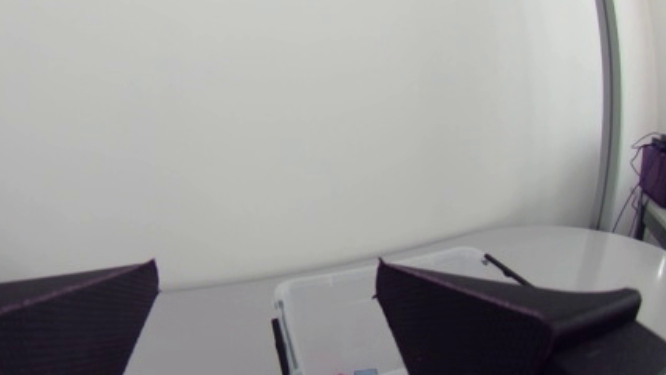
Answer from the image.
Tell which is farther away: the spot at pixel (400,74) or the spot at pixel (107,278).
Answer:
The spot at pixel (400,74).
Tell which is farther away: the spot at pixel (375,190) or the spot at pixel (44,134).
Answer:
The spot at pixel (375,190).
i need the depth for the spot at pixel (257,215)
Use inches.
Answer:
Approximately 28.6 in.
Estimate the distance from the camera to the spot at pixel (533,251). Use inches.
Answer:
Approximately 31.5 in.
